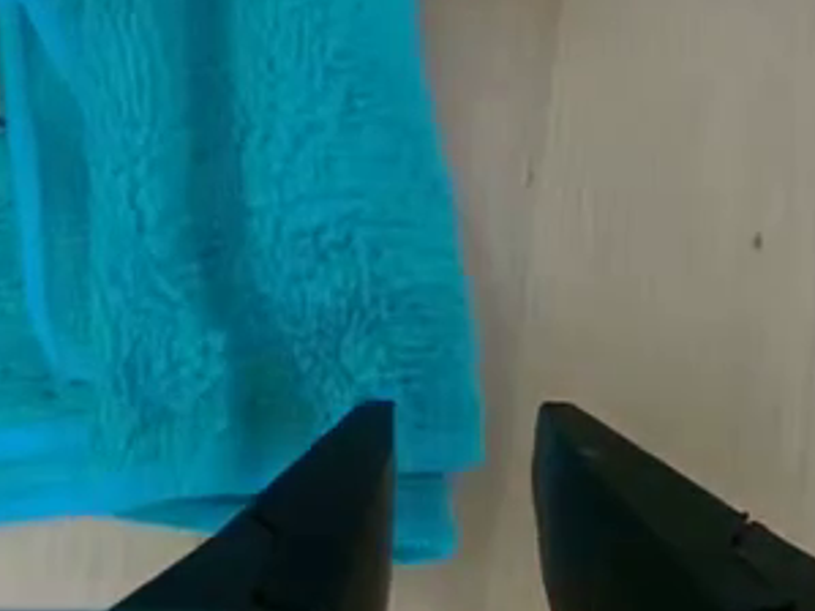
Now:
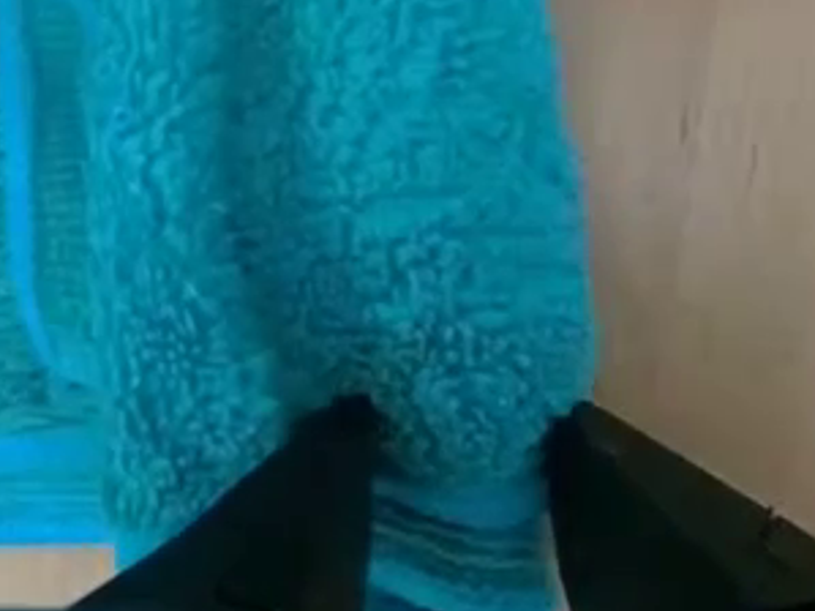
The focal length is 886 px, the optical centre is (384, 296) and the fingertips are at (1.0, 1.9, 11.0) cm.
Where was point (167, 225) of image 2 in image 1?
[146, 235]
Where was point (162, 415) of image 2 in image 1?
[140, 377]
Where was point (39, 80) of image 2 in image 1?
[42, 144]
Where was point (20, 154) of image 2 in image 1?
[29, 198]
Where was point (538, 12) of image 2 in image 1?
[417, 70]
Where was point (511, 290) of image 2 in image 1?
[409, 264]
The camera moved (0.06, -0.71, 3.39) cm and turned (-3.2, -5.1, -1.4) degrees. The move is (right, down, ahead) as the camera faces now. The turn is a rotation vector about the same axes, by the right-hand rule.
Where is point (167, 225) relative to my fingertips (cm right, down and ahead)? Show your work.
Same point in image 1: (146, 235)
Lens distortion: small
Corrected for the turn = (146, 235) rotated by (3.2, 5.1, 1.4) degrees = (230, 182)
Shift in x = 230 − 167 = 63 px
Pixels from centre = 230 − 384 = -154 px
Depth = (focal length × move right − pixels from centre × move ahead) / shift = (886 × 0.06 − (-154) × 3.39) / 63 = (53.16 − (-522.06)) / 63 = 575.22 / 63 = 9.1 cm
Right of the camera = (x − centre x) × depth / focal length = (167 − 384) × 9.1 / 886 = -2.2 cm
Down from the camera = (y − centre y) × depth / focal length = (225 − 296) × 9.1 / 886 = -0.7 cm
From the fingertips = (right, down, depth) − fingertips = (-2.2, -0.7, 9.1) − (1.0, 1.9, 11.0) = (-3.2, -2.6, -1.9) cm
Between the fingers? no
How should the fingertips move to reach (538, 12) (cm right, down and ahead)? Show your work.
Same point in image 1: (417, 70)
Lens distortion: small
Corrected for the turn = (417, 70) rotated by (3.2, 5.1, 1.4) degrees = (504, 16)
Shift in x = 504 − 538 = -34 px
Pixels from centre = 504 − 384 = 120 px
Depth = (focal length × move right − pixels from centre × move ahead) / shift = (886 × 0.06 − 120 × 3.39) / (-34) = (53.16 − 406.8) / (-34) = -353.64 / (-34) = 10.4 cm
Right of the camera = (x − centre x) × depth / focal length = (538 − 384) × 10.4 / 886 = 1.8 cm
Down from the camera = (y − centre y) × depth / focal length = (12 − 296) × 10.4 / 886 = -3.3 cm
From the fingertips = (right, down, depth) − fingertips = (1.8, -3.3, 10.4) − (1.0, 1.9, 11.0) = (0.8, -5.2, -0.6) cm
Between the fingers? no
